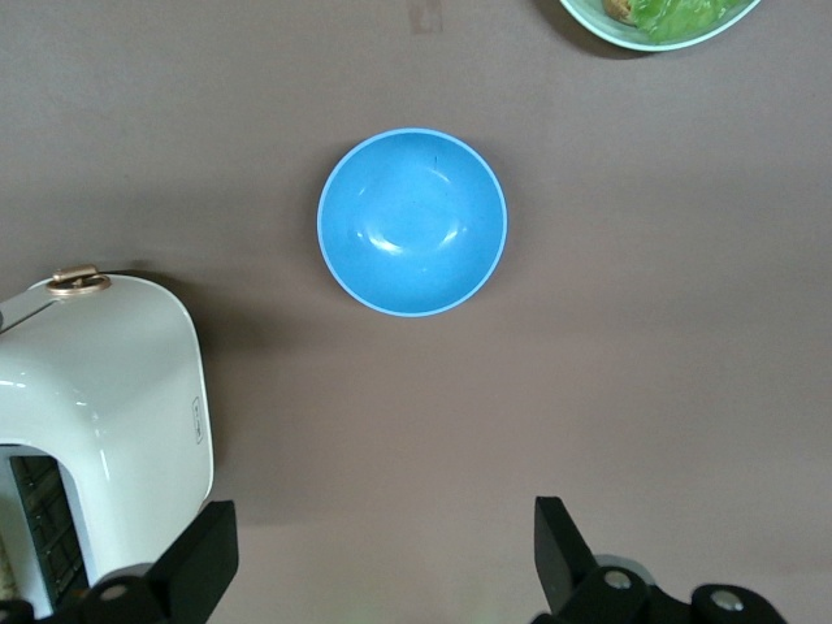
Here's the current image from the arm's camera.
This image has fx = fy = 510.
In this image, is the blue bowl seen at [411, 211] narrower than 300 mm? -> Yes
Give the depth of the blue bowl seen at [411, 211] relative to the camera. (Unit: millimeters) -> I'd say 392 mm.
